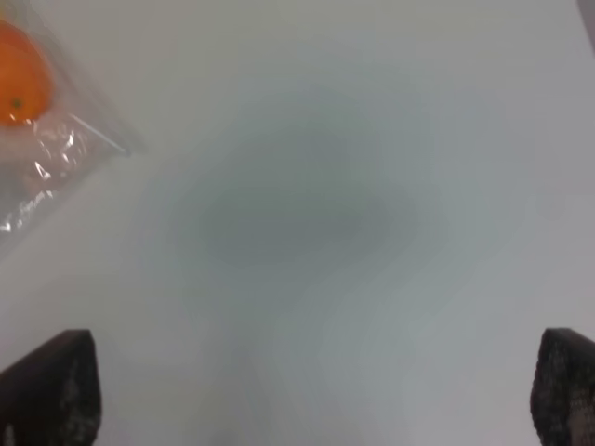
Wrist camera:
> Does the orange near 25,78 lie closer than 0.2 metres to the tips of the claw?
Nope.
